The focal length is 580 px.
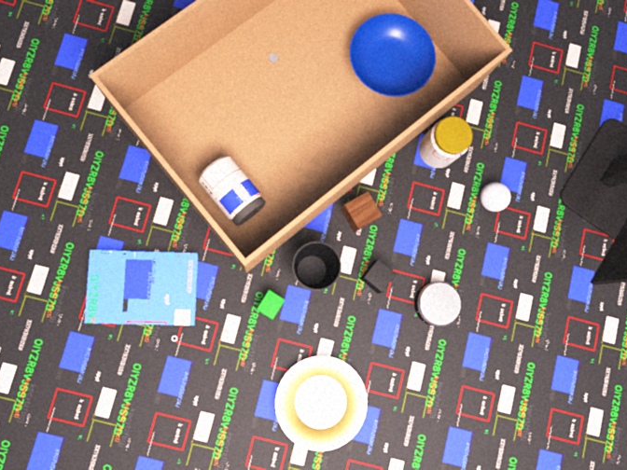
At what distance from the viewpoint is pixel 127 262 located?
3.455 feet

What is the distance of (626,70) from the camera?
1.219m

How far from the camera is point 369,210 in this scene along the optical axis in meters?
1.070

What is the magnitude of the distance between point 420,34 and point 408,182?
297mm

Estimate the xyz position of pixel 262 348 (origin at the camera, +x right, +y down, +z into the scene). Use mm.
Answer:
(-95, 211, 1069)

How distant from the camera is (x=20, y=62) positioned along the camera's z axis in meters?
1.096

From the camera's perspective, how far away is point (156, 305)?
104.8 cm

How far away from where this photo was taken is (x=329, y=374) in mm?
1068

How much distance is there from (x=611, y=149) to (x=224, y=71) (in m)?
0.800

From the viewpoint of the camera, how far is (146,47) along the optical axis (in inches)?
38.06

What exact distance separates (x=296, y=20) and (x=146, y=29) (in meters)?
0.297

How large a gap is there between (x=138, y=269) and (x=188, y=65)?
40.8cm

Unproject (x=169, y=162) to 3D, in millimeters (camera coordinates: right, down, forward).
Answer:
(-275, -138, 1095)

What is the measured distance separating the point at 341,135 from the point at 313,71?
14.3 centimetres

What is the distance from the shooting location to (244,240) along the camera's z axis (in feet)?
3.574

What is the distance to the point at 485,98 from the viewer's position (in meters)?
1.179

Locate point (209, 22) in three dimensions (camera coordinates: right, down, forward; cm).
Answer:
(-19.0, -38.6, 104.8)
